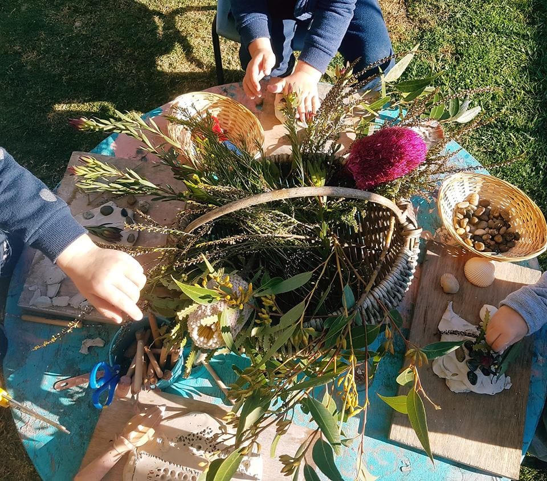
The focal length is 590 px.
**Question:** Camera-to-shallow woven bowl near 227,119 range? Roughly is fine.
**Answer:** 46in

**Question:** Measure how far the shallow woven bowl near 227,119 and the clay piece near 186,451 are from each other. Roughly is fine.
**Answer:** 25in

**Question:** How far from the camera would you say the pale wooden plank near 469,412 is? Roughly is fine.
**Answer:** 40in

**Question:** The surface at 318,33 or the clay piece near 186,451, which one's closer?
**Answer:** the clay piece near 186,451

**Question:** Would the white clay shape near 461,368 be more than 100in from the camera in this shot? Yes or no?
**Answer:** no

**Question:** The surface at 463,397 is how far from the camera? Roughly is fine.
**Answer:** 40in

